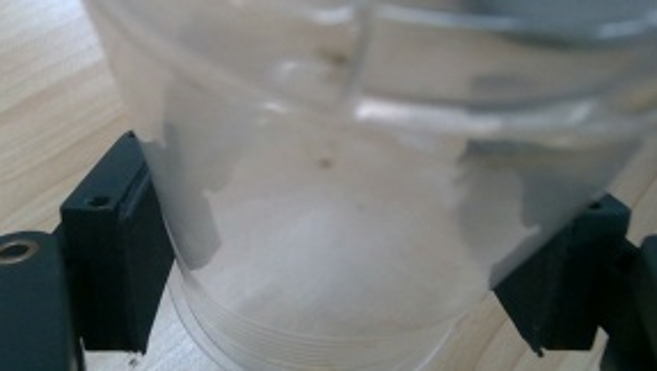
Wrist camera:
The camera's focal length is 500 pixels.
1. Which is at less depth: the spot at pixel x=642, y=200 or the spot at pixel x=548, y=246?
the spot at pixel x=548, y=246
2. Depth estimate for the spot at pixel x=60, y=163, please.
8.0 inches
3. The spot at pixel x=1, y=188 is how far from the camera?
7.7 inches
